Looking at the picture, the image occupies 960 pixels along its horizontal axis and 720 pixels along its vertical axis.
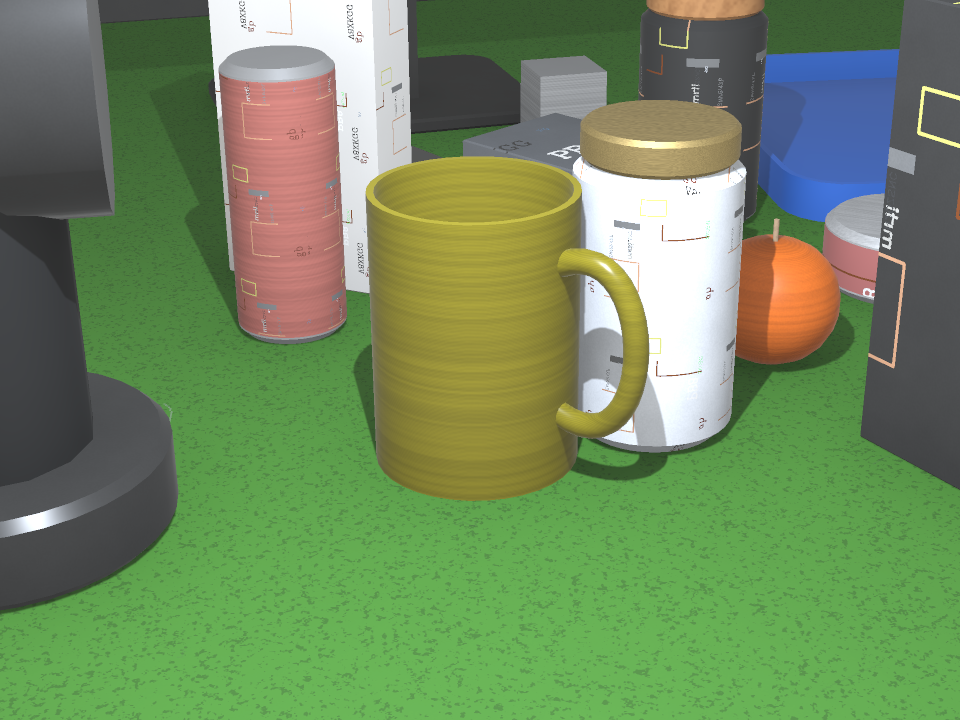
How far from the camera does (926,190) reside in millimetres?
604

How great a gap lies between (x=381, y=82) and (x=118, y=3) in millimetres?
368

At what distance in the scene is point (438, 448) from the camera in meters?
0.62

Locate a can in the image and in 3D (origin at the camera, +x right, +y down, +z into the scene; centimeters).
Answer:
(284, 192), at (-8.9, -7.7, 72.6)

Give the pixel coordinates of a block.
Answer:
(561, 87)

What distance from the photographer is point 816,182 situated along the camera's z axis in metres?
0.91

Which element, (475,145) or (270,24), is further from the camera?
(475,145)

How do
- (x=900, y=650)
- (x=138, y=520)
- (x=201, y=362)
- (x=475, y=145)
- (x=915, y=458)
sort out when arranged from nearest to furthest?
1. (x=900, y=650)
2. (x=138, y=520)
3. (x=915, y=458)
4. (x=201, y=362)
5. (x=475, y=145)

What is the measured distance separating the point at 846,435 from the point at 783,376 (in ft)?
0.20

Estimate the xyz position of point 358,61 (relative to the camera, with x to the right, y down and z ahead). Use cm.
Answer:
(-5.9, -14.4, 76.8)

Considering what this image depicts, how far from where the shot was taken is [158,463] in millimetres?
587

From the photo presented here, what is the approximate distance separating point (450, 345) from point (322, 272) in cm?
17.0

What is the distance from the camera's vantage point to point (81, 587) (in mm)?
567

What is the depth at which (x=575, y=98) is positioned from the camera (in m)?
1.05

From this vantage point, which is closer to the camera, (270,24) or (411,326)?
(411,326)

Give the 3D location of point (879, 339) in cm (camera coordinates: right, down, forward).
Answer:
(16.2, -0.8, 64.5)

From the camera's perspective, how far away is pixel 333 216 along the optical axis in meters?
0.75

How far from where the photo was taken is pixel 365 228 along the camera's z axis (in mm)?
803

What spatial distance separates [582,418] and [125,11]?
1.941 ft
